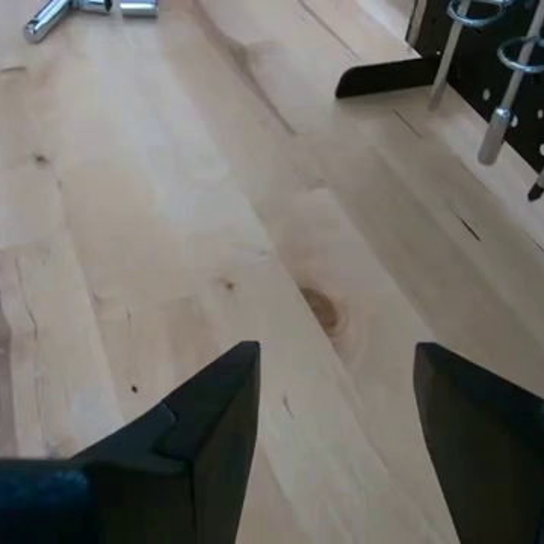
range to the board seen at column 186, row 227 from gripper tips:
15.2 centimeters
